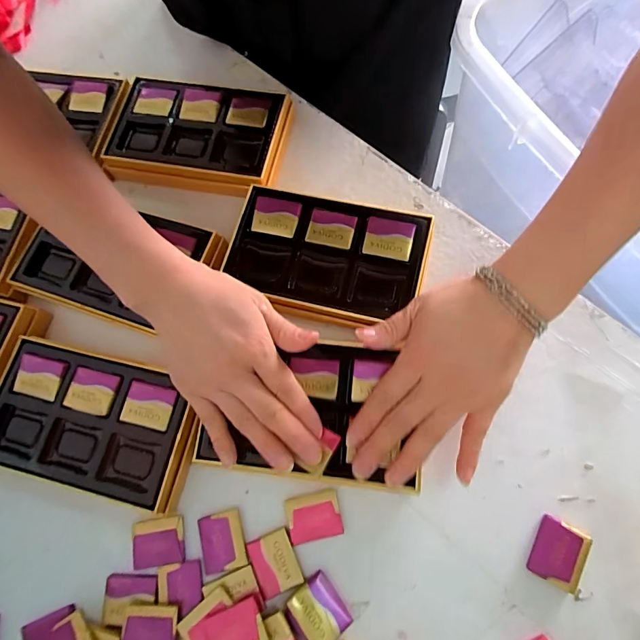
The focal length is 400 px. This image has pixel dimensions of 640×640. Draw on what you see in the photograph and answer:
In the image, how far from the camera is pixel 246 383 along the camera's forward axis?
10.43 inches

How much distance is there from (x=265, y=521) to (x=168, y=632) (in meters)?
0.096

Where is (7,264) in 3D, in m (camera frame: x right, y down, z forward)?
(-0.279, -0.050, 0.357)

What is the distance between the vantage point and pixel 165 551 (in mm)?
300

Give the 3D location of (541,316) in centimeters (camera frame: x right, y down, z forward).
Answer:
(14.5, -0.2, 26.0)

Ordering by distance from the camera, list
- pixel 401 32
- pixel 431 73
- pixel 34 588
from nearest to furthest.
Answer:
pixel 34 588 < pixel 401 32 < pixel 431 73

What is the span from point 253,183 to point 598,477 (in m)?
0.364

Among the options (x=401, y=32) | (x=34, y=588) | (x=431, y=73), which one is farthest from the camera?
(x=431, y=73)

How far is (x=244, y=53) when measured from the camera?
1.472 ft

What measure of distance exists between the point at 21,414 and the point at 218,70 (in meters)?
0.398

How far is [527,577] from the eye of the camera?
27.8 centimetres

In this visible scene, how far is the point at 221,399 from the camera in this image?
0.884 ft

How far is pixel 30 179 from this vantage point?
0.263 metres

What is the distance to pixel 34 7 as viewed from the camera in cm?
50.2

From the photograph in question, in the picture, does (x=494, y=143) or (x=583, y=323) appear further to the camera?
(x=494, y=143)

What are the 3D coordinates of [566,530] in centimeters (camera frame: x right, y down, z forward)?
(17.3, 14.8, 28.0)

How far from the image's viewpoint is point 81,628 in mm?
283

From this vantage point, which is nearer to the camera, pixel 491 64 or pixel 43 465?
pixel 43 465

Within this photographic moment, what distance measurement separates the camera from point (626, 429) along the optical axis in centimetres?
30.3

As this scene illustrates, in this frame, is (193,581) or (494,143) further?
(494,143)

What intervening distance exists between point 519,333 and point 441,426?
8.0cm

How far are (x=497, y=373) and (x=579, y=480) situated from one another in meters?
0.113

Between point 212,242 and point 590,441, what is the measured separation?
1.122ft
